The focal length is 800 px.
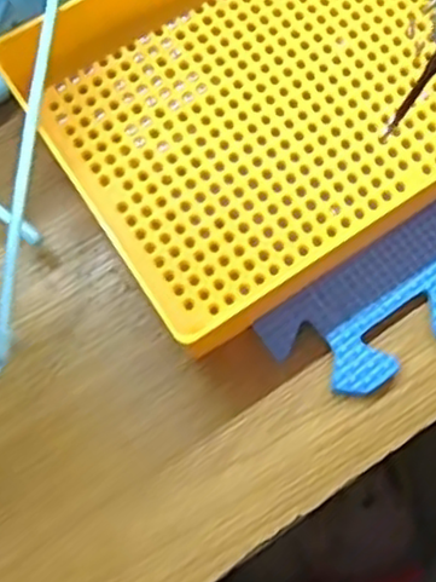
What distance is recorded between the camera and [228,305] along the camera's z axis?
310mm

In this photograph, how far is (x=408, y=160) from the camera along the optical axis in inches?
12.71

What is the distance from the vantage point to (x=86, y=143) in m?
0.334

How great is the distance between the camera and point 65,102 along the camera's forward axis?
34.0 cm

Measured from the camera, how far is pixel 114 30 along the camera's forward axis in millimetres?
342

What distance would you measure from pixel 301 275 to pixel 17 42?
0.470ft

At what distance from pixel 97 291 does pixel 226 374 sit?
2.55 inches

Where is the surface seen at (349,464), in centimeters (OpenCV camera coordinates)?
(5.1, 6.5, 30.7)

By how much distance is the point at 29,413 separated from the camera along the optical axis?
0.320 m

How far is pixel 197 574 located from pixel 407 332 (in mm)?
121

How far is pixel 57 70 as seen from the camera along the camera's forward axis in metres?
0.344

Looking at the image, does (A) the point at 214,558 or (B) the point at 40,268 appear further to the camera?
(B) the point at 40,268

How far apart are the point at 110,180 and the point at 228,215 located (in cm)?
5.1

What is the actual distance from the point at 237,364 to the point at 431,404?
0.078 m

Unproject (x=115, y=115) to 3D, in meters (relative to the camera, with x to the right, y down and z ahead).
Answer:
(-0.043, -0.074, 0.337)

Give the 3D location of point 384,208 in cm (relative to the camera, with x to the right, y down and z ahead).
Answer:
(6.8, -3.3, 31.8)

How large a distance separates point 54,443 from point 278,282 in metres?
0.105

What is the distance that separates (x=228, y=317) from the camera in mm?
308

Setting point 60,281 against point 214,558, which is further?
point 60,281

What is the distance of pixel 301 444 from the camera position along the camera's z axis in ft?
1.015
